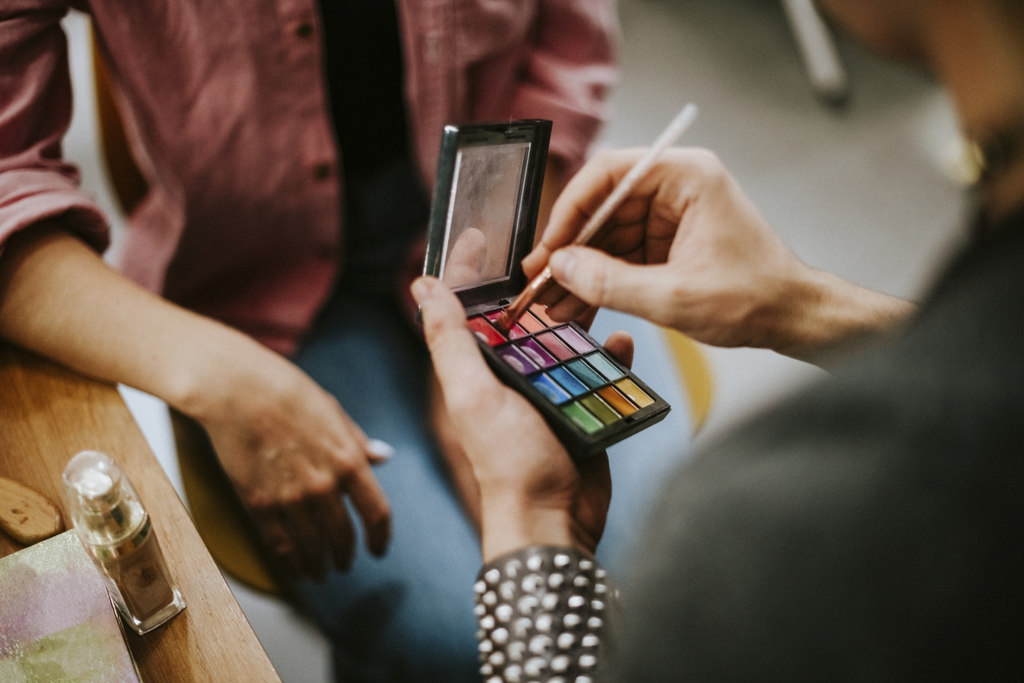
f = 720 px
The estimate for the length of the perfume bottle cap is 36 mm.
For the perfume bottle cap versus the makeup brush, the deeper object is the makeup brush.
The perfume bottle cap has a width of 25 mm.
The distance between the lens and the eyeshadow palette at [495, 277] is 318 mm.
